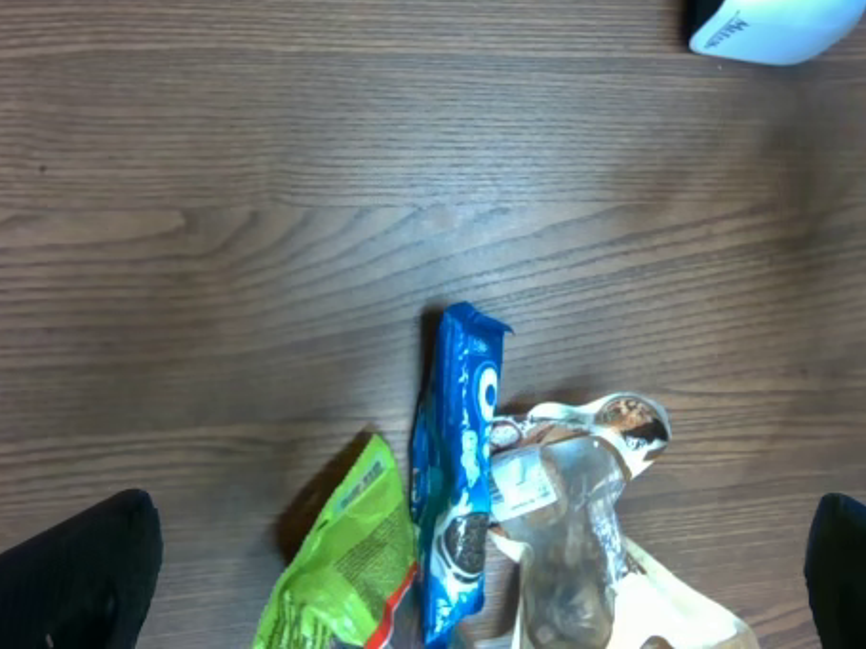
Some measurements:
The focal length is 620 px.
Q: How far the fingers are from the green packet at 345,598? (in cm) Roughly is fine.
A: 24 centimeters.
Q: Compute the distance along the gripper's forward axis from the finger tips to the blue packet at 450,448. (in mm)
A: 198 millimeters.
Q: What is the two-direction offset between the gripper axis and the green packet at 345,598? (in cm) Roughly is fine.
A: Left 6 centimeters / down 19 centimeters.
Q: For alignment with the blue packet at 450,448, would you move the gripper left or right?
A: Left.
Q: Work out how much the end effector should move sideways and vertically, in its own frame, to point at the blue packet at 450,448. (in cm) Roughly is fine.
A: Left 1 centimeter / down 14 centimeters.
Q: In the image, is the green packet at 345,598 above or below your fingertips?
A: In the image, the green packet at 345,598 is below the fingertips.
